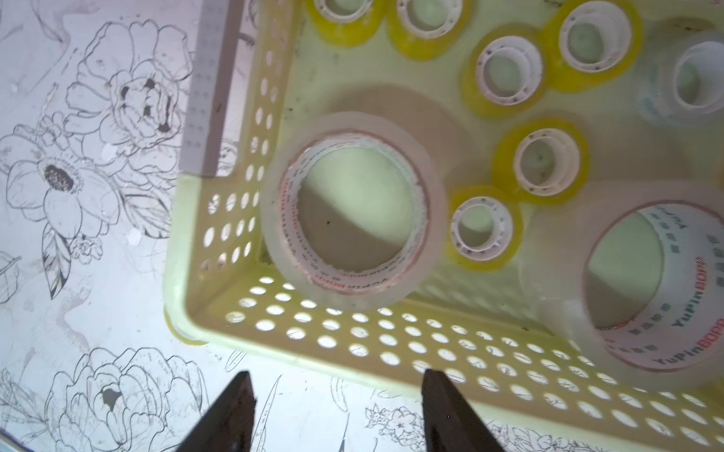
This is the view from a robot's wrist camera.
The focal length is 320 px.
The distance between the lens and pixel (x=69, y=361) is 23 centimeters.
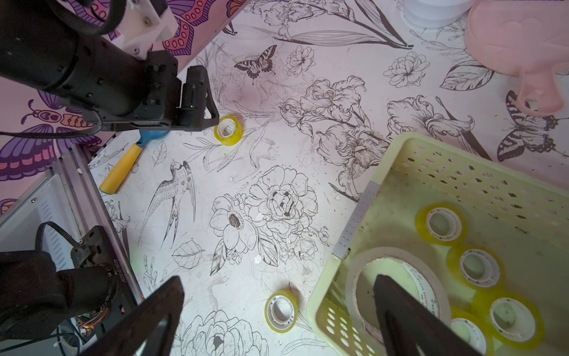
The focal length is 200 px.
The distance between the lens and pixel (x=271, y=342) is 26 centimeters.
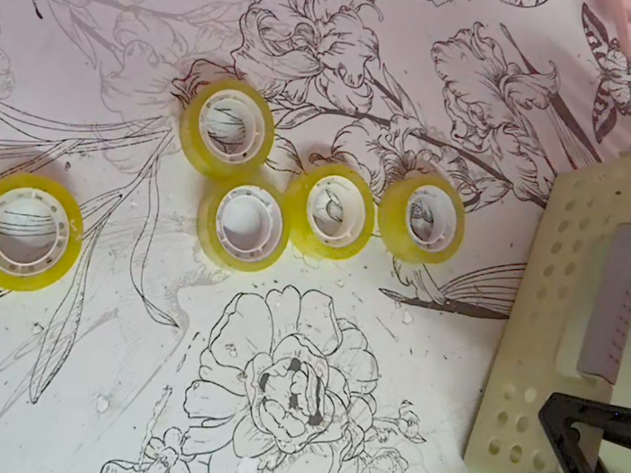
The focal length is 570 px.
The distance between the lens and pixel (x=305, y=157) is 32 centimeters.
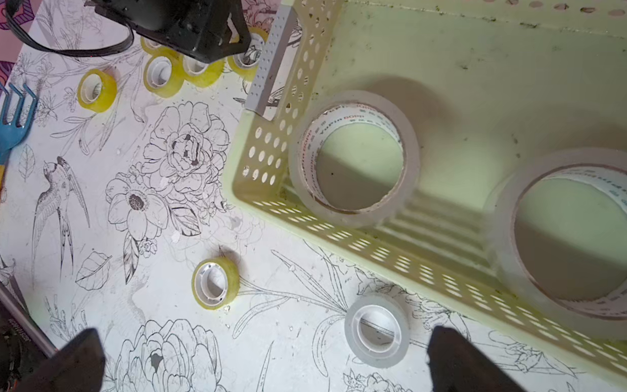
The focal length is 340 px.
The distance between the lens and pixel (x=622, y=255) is 26 centimeters.
